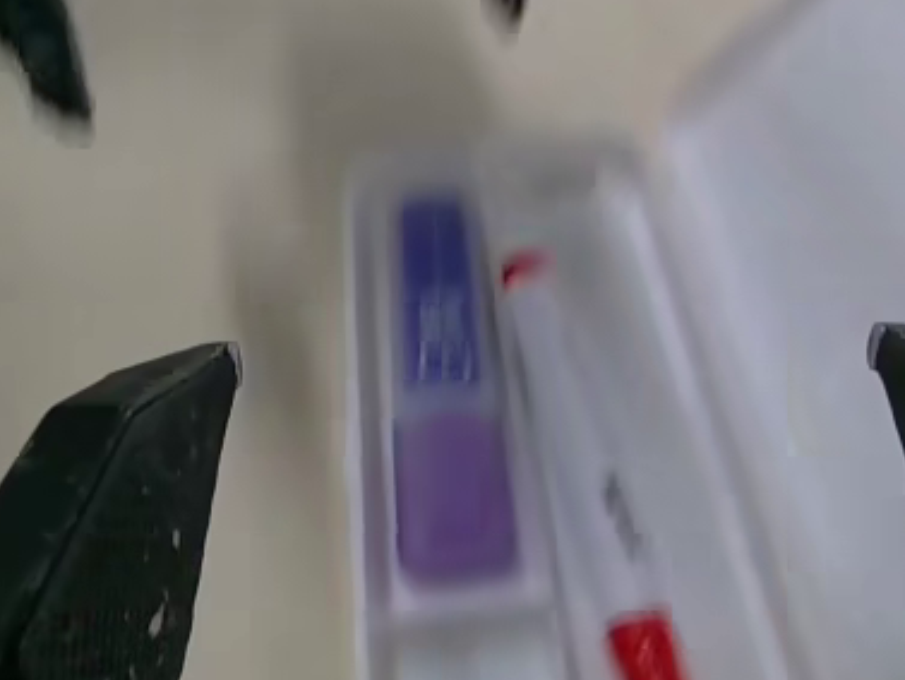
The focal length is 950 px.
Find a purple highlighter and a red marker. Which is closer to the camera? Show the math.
Purple highlighter: at (457, 522), depth ≈ 20.5 cm
Red marker: at (584, 479), depth ≈ 22.7 cm
Compare the depths: 20.5 < 22.7
Closer to the camera: purple highlighter
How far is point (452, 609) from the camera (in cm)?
20.8
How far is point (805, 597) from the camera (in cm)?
20.4
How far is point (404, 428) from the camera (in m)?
0.22
